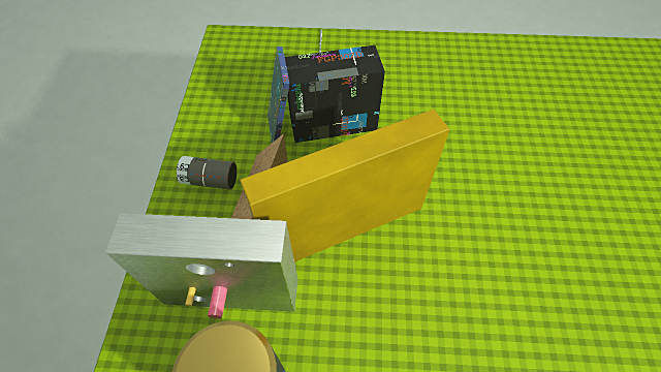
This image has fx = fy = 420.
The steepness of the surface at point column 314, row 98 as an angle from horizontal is 90°.
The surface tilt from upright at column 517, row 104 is 90°.
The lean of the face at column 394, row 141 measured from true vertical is 90°.
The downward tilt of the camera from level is 58°.
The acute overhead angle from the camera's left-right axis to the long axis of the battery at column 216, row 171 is 8°.
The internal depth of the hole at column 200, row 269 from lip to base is 6 millimetres.
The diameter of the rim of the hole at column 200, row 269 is 23 millimetres.
